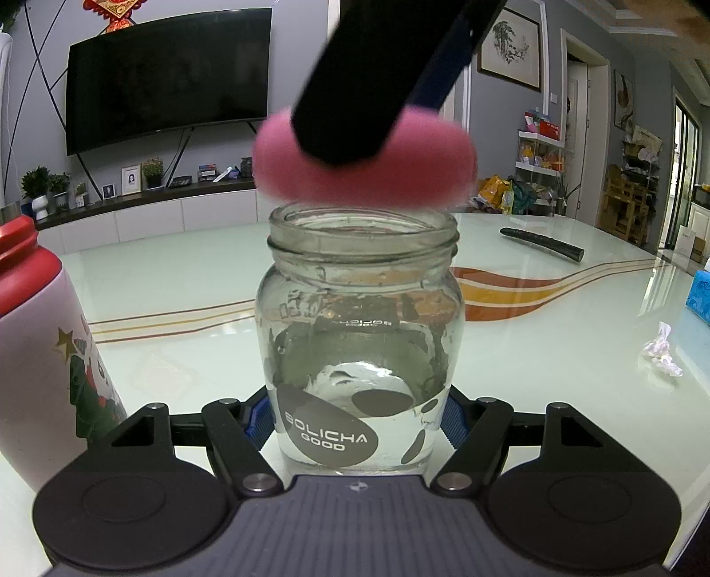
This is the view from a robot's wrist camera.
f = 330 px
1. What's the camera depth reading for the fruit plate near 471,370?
not found
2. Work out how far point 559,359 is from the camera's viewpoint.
about 24.2 cm
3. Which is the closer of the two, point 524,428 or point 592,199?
point 524,428
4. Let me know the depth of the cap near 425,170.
about 7.7 cm
